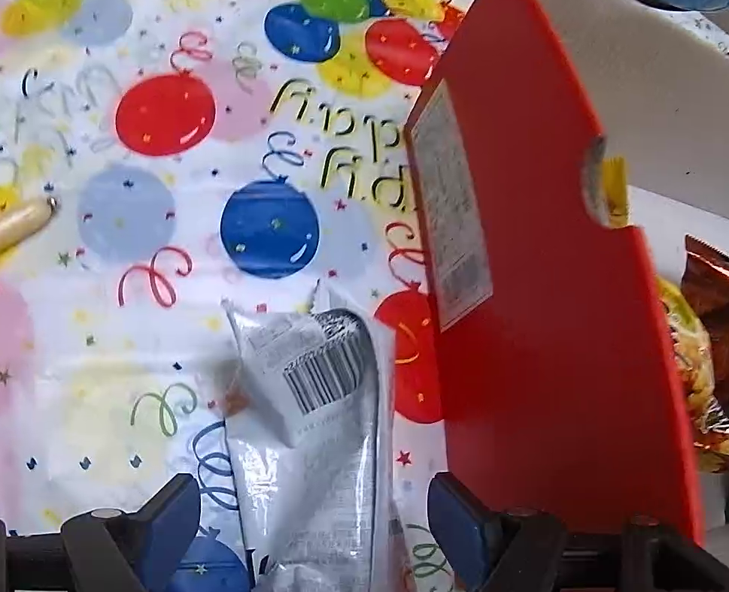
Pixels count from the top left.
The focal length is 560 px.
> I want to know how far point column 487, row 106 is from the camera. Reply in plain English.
Approximately 18.8 centimetres.
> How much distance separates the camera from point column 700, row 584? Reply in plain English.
It's 7.1 centimetres away.
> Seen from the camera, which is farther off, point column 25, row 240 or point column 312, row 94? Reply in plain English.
My answer is point column 312, row 94.
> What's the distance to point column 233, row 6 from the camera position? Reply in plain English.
Estimated at 26.7 centimetres.
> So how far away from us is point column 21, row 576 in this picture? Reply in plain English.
About 7.4 centimetres from the camera.
